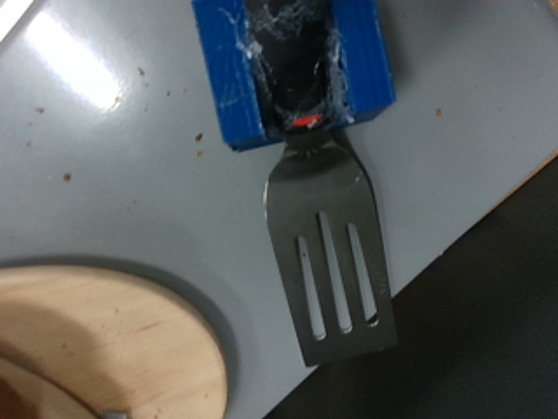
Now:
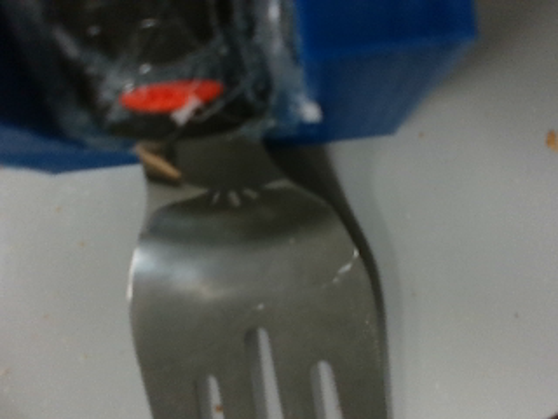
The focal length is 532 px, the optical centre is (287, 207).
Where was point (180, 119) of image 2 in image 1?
[310, 126]
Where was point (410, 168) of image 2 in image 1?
[380, 132]
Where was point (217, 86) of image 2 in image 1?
[321, 115]
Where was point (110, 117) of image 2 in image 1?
[286, 129]
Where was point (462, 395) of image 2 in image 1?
[414, 233]
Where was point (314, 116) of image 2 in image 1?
[352, 121]
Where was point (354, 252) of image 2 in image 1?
[360, 171]
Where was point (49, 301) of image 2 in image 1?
[224, 212]
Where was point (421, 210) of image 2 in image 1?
[386, 150]
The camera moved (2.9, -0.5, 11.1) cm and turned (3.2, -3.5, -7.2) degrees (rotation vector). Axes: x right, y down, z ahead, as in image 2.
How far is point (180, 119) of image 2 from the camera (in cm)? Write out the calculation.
Match in image 1: (310, 126)
Lens distortion: small
With the camera's turn undone = (310, 126) rotated by (-3.2, 3.5, 7.2) degrees = (350, 161)
Parallax in x = 350 − 180 = 170 px
Pixels from centre = 350 − 287 = 63 px
Depth = (focal length × move right − pixels from centre × move ahead) / parallax = (532 × 2.9 − 63 × 11.1) / 170 = (1542.8 − 699.3) / 170 = 843.5 / 170 = 5.0 cm
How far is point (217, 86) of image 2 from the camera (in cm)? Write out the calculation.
Match in image 1: (321, 115)
Lens distortion: small
With the camera's turn undone = (321, 115) rotated by (-3.2, 3.5, 7.2) degrees = (363, 152)
Parallax in x = 363 − 217 = 146 px
Pixels from centre = 363 − 287 = 76 px
Depth = (focal length × move right − pixels from centre × move ahead) / parallax = (532 × 2.9 − 76 × 11.1) / 146 = (1542.8 − 843.6) / 146 = 699.2 / 146 = 4.8 cm
